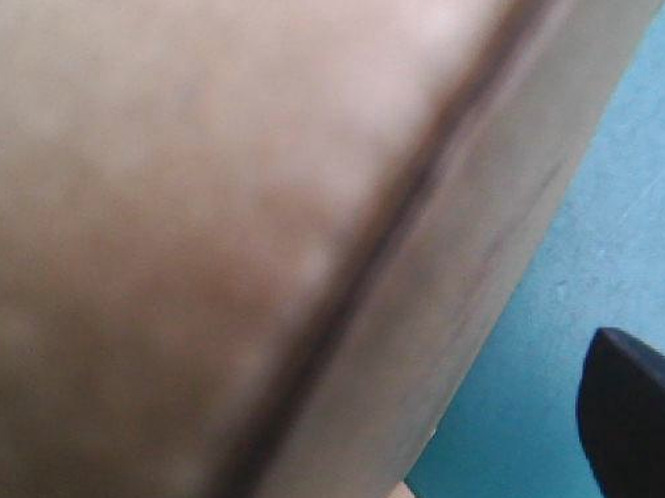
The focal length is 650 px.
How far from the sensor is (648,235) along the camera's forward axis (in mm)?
198

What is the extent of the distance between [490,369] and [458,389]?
0.037 feet

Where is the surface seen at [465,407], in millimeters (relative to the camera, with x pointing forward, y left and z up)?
(201, -40, -48)

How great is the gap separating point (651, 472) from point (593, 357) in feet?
0.07

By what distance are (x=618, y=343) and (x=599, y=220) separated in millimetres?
100

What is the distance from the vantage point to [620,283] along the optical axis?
0.20 m

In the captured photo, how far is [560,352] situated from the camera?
0.650 ft

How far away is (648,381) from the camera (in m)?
0.10

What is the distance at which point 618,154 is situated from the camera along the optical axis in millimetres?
204

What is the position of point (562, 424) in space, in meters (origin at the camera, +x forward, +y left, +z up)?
(0.195, -0.067, -0.051)

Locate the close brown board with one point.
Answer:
[173,202]

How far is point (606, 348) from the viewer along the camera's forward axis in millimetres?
113

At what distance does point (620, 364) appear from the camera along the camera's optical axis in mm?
108

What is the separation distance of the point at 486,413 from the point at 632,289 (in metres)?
0.06

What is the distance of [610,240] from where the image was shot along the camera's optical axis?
0.20m
